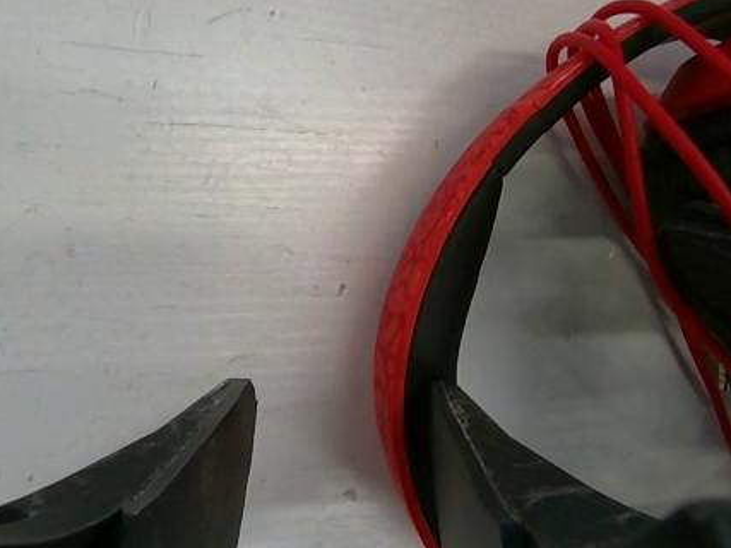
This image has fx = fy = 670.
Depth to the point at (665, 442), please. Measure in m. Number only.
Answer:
0.207
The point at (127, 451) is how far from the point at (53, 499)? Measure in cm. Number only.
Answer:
1.9
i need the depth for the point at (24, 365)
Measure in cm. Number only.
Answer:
15.5
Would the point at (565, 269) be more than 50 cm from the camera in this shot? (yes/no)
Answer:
No.
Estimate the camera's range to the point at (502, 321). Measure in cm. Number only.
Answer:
18.9
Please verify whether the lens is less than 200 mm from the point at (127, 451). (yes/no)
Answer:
Yes.
